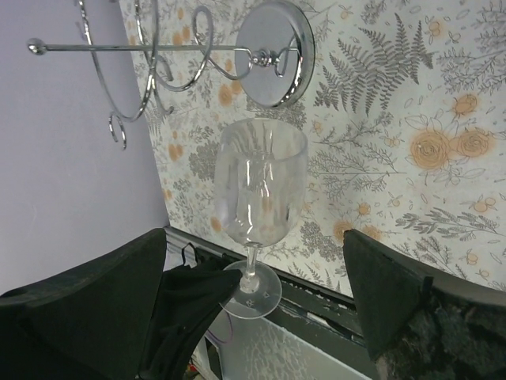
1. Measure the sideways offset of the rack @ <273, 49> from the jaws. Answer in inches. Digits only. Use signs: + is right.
+0.9
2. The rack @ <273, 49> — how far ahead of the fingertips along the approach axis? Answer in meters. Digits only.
0.357
